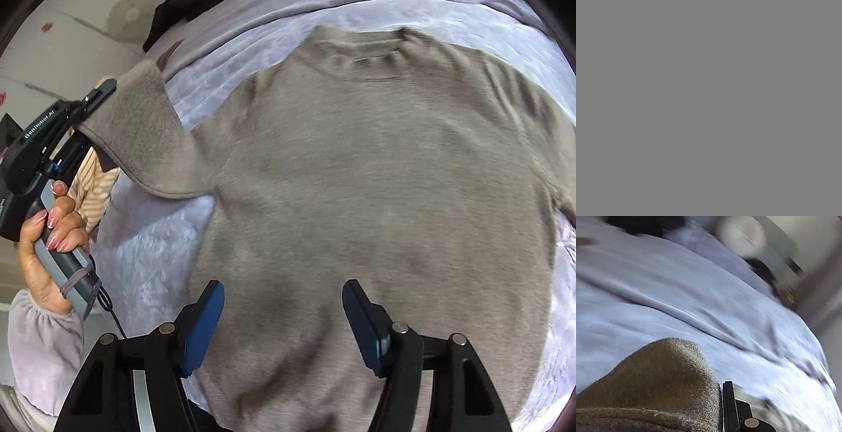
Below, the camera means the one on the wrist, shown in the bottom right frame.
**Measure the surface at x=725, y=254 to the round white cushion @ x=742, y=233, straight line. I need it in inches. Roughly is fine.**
10 inches

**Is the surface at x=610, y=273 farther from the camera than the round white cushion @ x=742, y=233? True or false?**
false

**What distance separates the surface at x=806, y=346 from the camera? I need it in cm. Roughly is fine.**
80 centimetres

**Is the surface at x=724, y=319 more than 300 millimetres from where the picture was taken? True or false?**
true

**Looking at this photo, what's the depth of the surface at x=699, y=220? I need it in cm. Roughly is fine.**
125 centimetres

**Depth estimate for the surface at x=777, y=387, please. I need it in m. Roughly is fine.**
0.46 metres

